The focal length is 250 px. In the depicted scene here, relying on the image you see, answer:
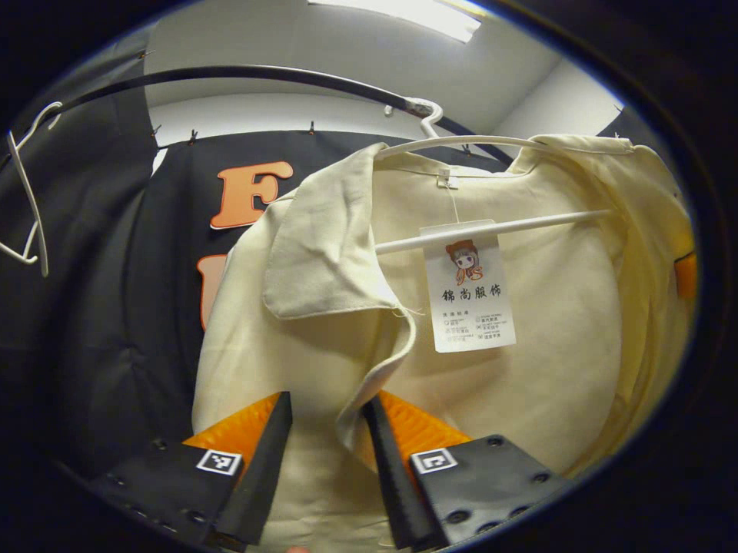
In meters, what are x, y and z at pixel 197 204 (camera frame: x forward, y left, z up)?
(0.666, 0.579, 0.292)

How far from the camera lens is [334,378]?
0.118m

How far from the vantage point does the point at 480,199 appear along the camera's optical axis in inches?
6.18

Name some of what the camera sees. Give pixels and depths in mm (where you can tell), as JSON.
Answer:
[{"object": "black rail", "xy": [266, 72]}, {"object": "empty white hanger", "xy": [23, 173]}, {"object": "paper tag", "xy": [471, 293], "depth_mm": 138}, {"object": "cream jacket", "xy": [529, 369]}]

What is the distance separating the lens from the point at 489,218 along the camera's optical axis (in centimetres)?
15.1

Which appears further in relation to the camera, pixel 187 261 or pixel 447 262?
pixel 187 261

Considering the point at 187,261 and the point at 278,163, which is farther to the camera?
the point at 278,163

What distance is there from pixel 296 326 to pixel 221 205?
30.44 inches

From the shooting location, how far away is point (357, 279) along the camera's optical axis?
11.4 centimetres

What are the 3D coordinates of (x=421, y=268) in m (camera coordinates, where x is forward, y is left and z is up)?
(0.156, -0.034, 0.006)

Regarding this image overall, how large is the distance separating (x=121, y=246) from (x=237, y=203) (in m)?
0.480

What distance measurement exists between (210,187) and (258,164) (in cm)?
20.7

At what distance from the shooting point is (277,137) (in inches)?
33.58

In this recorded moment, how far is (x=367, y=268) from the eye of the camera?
4.69 inches

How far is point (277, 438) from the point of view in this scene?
0.259 feet

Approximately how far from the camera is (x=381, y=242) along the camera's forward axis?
160 millimetres

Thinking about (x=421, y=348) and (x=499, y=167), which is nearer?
(x=421, y=348)

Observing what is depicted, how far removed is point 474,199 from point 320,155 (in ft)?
2.830
